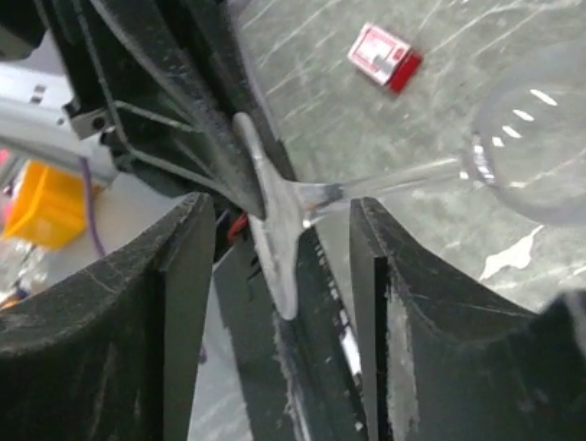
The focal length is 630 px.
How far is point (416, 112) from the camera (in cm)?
47.9
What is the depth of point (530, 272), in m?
0.355
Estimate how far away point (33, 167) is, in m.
0.915
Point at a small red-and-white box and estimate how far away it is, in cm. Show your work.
Pixel: (381, 54)
Edge pixels: (372, 78), (396, 38)
Span in pixels = sqrt((396 - 372)^2 + (78 - 38)^2) = 47 px
Physical span: about 3.7 cm
Distance = focal length * physical span / span in pixels = 630 * 3.7 / 47 = 49.6 cm
